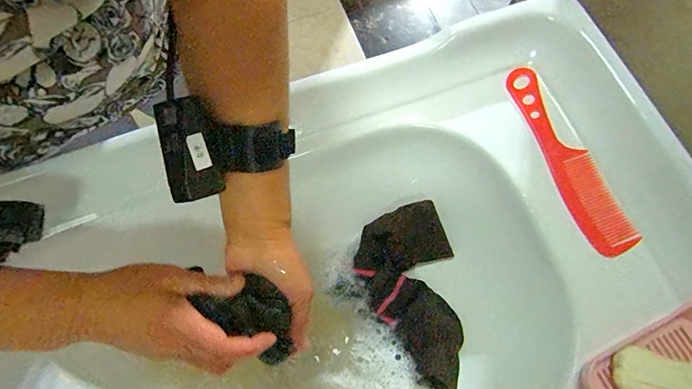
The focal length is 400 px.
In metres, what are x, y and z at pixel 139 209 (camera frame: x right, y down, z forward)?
(-0.207, 0.016, 0.401)

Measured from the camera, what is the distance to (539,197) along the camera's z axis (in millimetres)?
393

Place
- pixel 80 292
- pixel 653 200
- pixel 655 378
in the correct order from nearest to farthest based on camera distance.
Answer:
pixel 80 292
pixel 655 378
pixel 653 200

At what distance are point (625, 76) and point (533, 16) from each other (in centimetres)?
10.8

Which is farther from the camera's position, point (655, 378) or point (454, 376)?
point (454, 376)

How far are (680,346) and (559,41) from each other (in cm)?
30.7

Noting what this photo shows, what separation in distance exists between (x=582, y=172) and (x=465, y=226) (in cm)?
12.5

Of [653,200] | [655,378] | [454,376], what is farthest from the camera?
[454,376]

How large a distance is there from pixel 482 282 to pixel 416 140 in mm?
167

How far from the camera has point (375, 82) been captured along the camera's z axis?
0.427m

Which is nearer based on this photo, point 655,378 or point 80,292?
point 80,292

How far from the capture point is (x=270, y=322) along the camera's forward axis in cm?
32.9

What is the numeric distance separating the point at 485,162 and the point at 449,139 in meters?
0.043

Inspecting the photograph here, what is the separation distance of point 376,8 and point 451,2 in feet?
1.073

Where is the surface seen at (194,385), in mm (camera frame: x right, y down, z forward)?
(-165, 208, 436)

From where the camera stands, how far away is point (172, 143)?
0.269 m

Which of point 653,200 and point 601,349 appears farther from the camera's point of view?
point 653,200

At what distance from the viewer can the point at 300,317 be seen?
0.340 meters

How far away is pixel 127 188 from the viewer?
0.390m

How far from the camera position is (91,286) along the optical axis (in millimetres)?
285

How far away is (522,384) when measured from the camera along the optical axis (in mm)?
379

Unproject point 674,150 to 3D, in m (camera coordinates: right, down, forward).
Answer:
(0.300, -0.040, 0.365)

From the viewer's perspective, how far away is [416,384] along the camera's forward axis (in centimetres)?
43.3
